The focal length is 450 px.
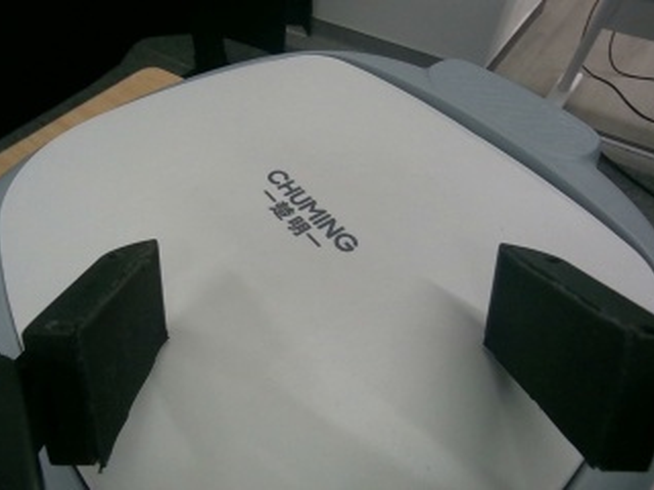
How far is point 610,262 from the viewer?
0.411 feet

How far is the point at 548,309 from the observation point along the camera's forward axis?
0.08 meters

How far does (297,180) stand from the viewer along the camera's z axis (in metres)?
0.14

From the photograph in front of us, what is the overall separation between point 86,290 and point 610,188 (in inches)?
5.85

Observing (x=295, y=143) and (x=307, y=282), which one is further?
(x=295, y=143)

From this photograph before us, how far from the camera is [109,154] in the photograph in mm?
142

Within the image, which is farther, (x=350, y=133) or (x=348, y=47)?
(x=348, y=47)

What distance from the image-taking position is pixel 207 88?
0.17m

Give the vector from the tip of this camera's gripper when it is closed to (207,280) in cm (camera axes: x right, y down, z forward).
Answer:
(-3.0, 0.3, 0.0)

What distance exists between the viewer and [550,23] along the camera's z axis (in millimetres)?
2065

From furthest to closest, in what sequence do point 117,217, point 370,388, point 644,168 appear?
point 644,168 → point 117,217 → point 370,388

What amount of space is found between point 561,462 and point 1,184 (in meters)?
0.17

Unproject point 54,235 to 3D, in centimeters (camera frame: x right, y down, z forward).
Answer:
(-7.8, -0.3, 12.0)

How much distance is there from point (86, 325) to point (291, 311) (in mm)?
56

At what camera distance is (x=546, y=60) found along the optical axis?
187.2cm

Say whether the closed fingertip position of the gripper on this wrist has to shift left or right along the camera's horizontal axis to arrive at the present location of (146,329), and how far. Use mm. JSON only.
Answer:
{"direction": "left", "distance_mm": 32}

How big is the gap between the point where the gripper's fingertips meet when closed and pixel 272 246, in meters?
0.02

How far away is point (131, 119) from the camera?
0.15m

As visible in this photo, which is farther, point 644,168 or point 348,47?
point 348,47

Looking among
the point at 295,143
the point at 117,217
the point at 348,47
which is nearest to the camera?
the point at 117,217

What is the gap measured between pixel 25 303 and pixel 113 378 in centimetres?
5.9

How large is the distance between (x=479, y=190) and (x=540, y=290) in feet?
0.21

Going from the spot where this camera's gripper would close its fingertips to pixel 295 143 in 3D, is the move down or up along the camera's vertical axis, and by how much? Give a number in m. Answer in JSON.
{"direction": "up", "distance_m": 0.040}

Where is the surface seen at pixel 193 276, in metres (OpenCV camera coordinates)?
(-0.035, 0.008, 0.113)

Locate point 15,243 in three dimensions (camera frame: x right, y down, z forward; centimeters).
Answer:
(-8.9, 0.0, 11.8)

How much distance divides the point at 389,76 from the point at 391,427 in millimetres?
134

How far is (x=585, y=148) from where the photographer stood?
153 mm
